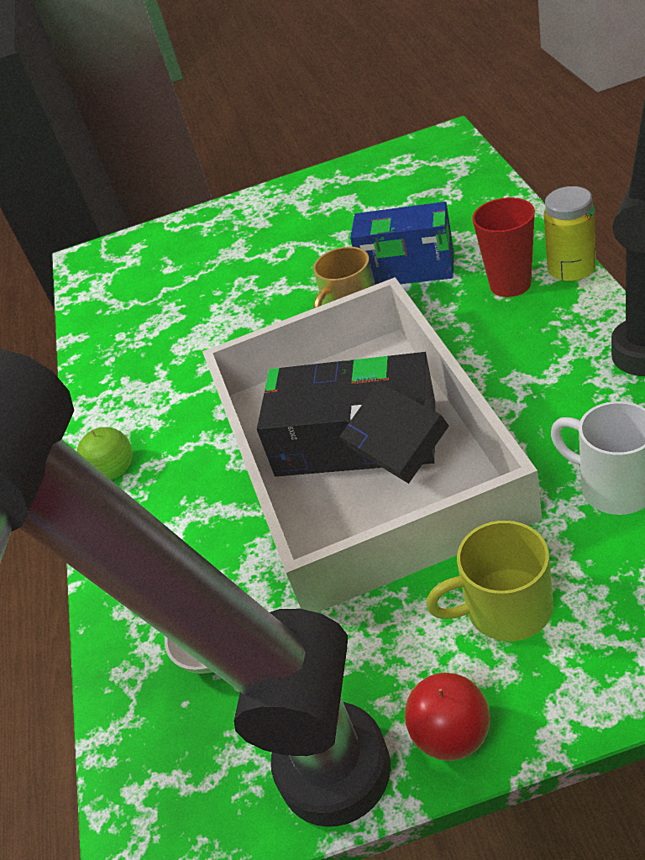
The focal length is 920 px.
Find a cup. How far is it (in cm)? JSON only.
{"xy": [507, 244], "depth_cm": 113.6}
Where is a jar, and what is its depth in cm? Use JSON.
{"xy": [569, 233], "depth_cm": 114.0}
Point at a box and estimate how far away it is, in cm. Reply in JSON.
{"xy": [327, 407], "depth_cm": 100.4}
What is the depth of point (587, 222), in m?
1.134
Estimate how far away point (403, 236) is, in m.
1.220
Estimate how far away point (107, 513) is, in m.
0.557
